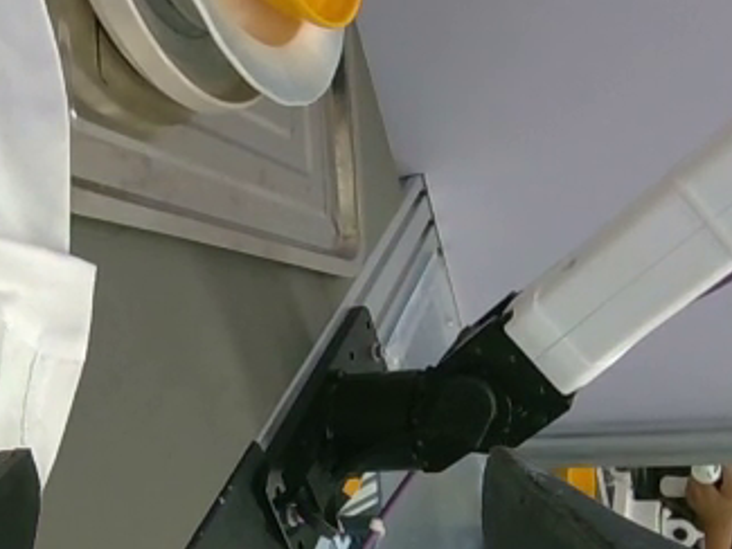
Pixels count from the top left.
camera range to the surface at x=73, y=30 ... 37.8 centimeters
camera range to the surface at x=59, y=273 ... 32.7 centimeters
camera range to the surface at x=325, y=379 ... 55.1 centimeters
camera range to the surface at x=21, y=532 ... 13.2 centimeters
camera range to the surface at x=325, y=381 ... 54.9 centimeters
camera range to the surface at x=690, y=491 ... 148.4 centimeters
